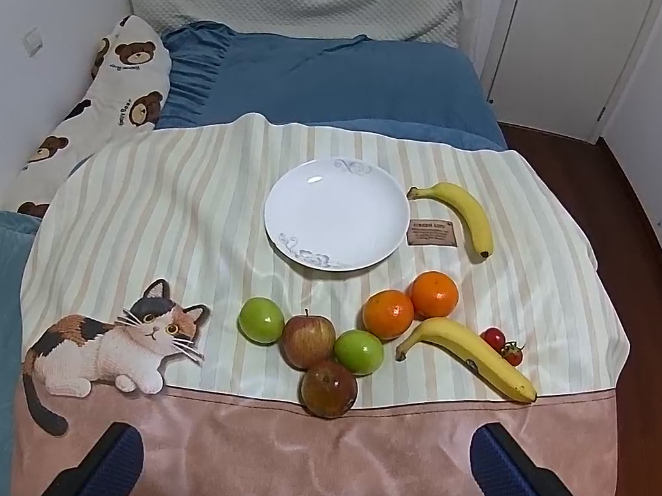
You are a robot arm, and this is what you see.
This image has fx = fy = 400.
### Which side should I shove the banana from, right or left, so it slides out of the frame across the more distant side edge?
right

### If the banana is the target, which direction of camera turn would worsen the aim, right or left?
left

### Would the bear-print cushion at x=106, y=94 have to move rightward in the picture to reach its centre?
yes

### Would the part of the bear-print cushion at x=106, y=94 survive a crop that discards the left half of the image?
no

